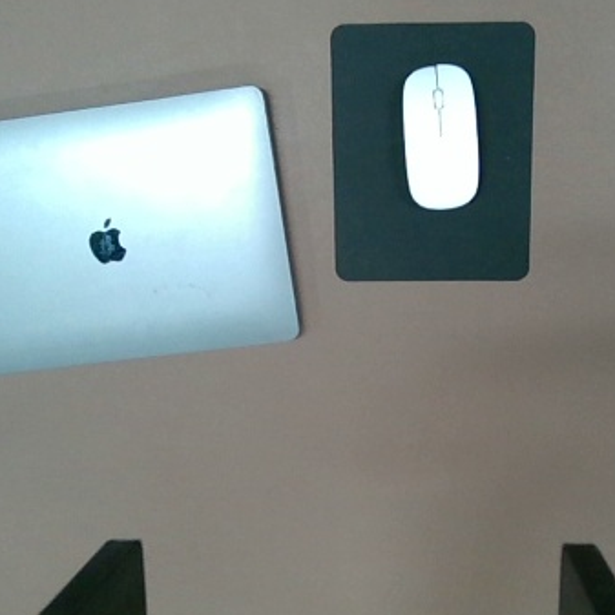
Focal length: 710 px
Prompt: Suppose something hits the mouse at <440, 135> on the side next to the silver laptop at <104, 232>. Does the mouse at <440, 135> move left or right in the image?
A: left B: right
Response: B: right

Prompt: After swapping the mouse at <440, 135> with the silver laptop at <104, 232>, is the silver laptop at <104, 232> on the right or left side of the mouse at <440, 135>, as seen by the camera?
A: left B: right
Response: B: right

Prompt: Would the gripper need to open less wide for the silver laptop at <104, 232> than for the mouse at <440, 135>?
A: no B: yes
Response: A: no

